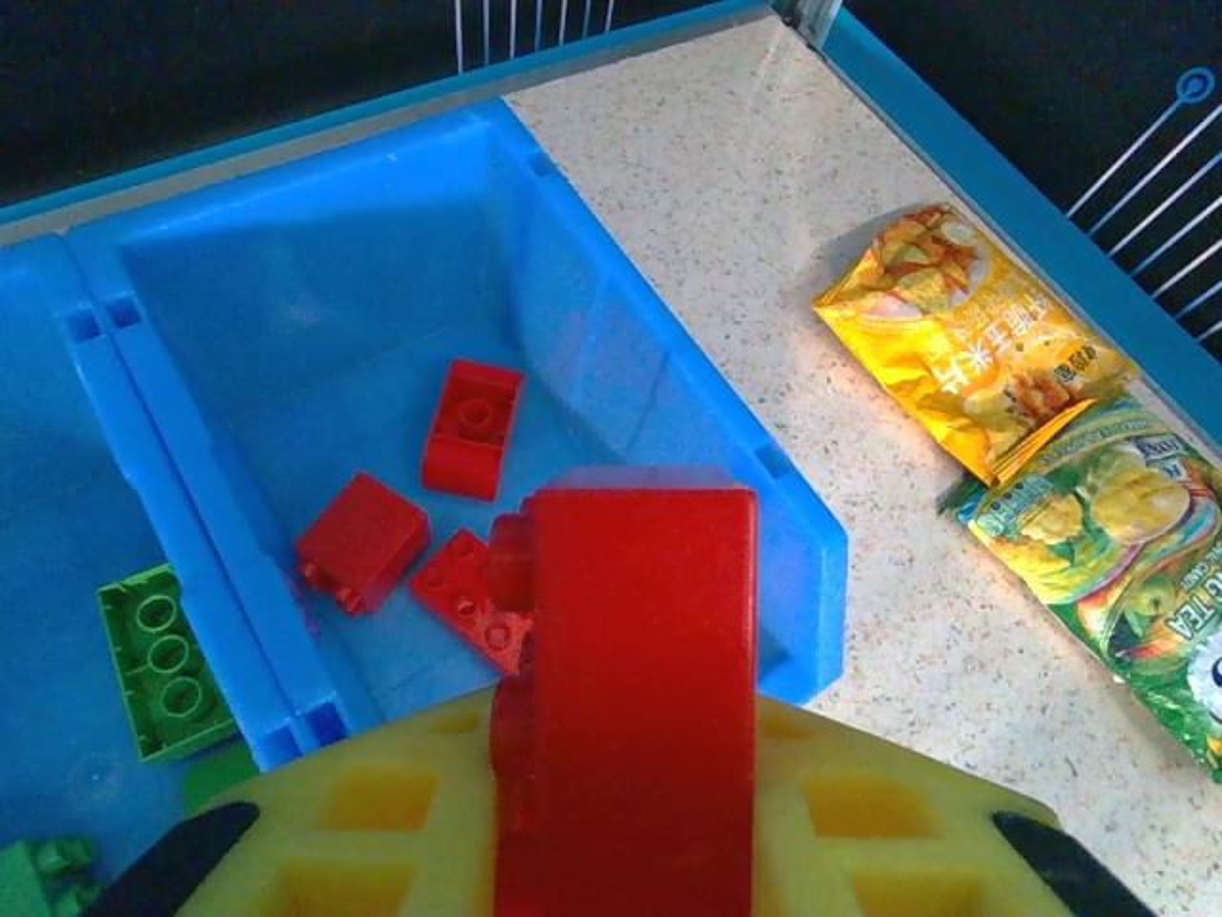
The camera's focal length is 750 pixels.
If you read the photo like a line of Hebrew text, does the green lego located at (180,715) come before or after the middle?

after

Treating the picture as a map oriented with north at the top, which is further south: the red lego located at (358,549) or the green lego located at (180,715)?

the green lego

